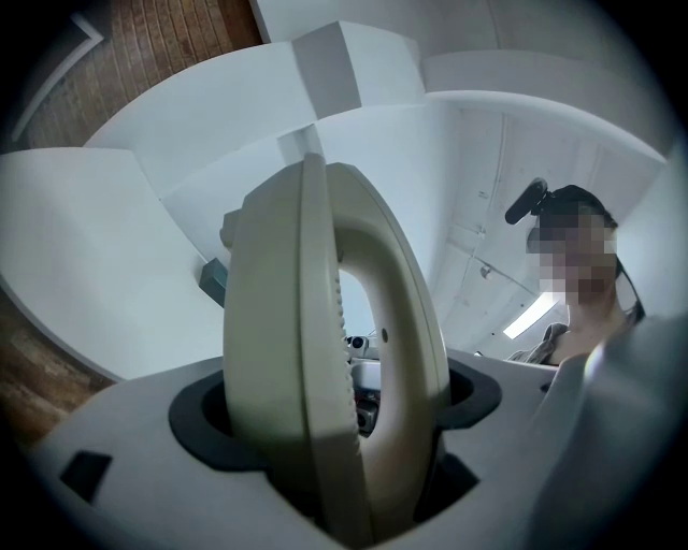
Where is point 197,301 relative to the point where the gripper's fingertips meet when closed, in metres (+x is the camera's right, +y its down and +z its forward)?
(-0.492, 0.042, 0.314)

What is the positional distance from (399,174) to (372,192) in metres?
0.72

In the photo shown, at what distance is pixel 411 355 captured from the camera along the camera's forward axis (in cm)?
7.2

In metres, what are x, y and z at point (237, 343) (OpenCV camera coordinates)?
(-0.048, 0.032, 0.062)

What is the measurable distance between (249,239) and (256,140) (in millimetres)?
570

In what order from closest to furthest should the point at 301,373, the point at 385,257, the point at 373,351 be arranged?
the point at 301,373 < the point at 385,257 < the point at 373,351

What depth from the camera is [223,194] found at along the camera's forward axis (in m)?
0.44

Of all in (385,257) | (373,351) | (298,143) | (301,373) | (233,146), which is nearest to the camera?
(301,373)

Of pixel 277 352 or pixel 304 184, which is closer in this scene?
pixel 277 352

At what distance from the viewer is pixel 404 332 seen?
0.08 m

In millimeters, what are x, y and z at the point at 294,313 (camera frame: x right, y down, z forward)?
(-21, 17, 65)

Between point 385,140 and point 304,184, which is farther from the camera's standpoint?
point 385,140

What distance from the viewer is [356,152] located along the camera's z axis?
487mm

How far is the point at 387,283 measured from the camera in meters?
0.09

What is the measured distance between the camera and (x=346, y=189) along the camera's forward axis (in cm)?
9.4

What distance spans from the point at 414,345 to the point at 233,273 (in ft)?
0.32

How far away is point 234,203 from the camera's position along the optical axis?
0.48m

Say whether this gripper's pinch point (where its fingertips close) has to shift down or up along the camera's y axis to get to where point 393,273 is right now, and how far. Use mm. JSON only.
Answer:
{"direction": "up", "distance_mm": 53}

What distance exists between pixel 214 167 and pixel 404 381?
658mm

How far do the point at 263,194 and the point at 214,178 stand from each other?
0.54 meters

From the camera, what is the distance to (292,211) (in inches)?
3.23

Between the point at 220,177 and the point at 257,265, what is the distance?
57.2 cm

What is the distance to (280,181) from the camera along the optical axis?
9.2 cm

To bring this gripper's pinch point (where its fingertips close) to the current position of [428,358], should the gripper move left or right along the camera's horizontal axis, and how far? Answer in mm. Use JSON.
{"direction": "right", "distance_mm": 31}

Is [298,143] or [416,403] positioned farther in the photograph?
[298,143]

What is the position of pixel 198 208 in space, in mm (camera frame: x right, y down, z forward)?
(-484, -212, 411)

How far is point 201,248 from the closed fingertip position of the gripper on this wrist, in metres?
0.67
